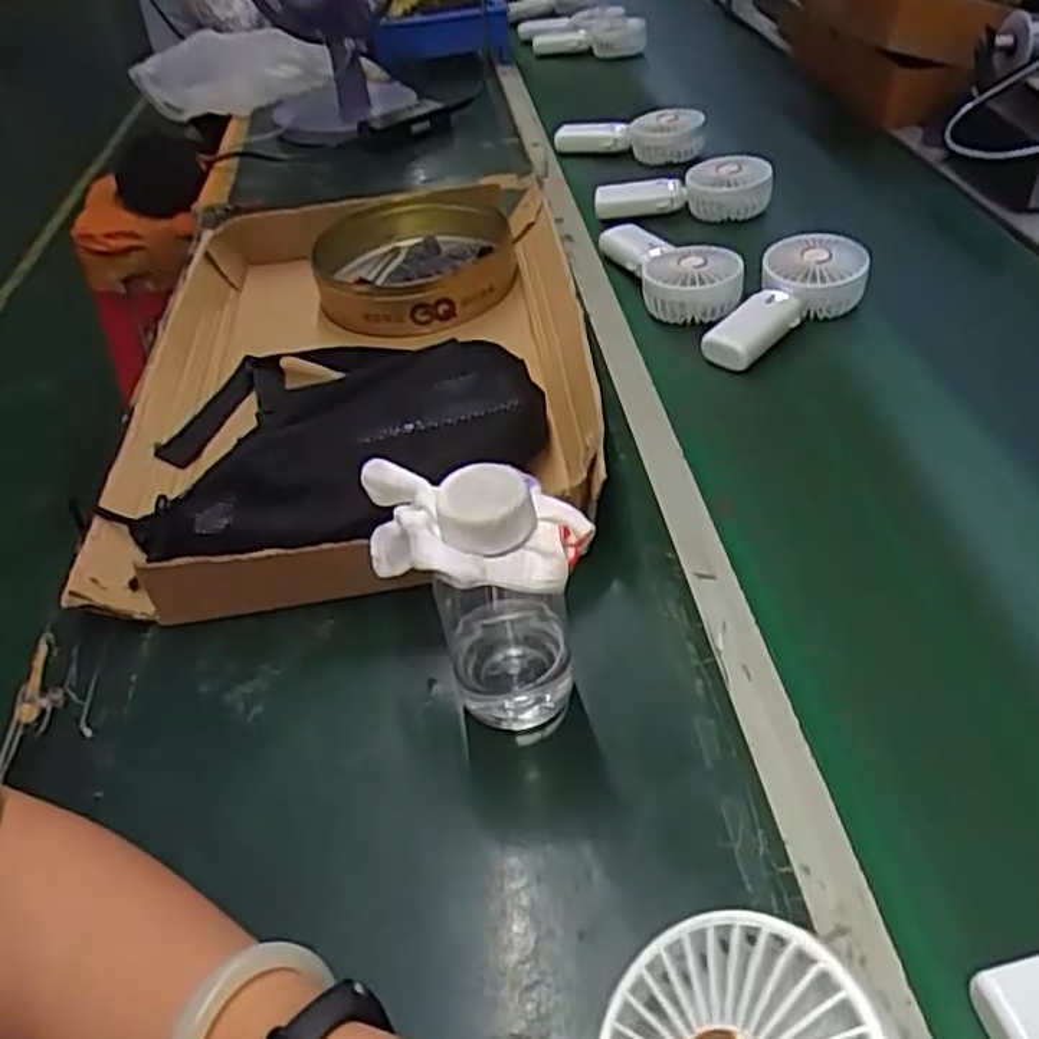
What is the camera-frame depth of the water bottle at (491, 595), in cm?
45.2
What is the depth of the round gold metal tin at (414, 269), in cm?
84.0
